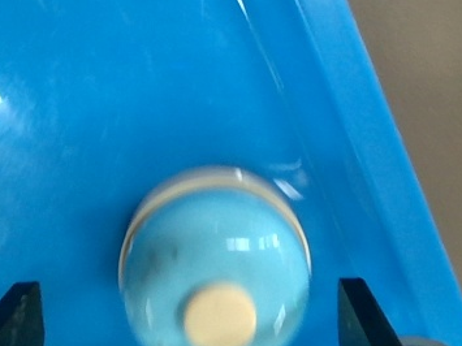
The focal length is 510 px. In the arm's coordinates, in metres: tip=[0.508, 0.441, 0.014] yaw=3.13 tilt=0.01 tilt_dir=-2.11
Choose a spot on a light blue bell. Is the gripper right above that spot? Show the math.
Light blue bell: pixel (214, 293)
Going straight down, the gripper lands at: (189, 289)
Offset right in the image ≈ 0.008 m
Offset up in the image ≈ 0.008 m
Image right, in the arm's axes = (cos(yaw), sin(yaw)) = (cos(3.13), sin(3.13)) = (-1.000, 0.012)
Image up, in the arm's axes = (-sin(yaw), cos(yaw)) = (-0.012, -1.000)
Move = offset right · image right + offset up · image up = 0.008 · (-1.000, 0.012) + 0.008 · (-0.012, -1.000) = (-0.008, -0.008) m
Goal = tip + move = (0.508, 0.441) + (-0.008, -0.008) = (0.500, 0.433) m
Distance to move = √((-0.008)² + (-0.008)²) = 0.011 m
Lined up (within 0.02 m)? 0.011 < 0.02, so yes
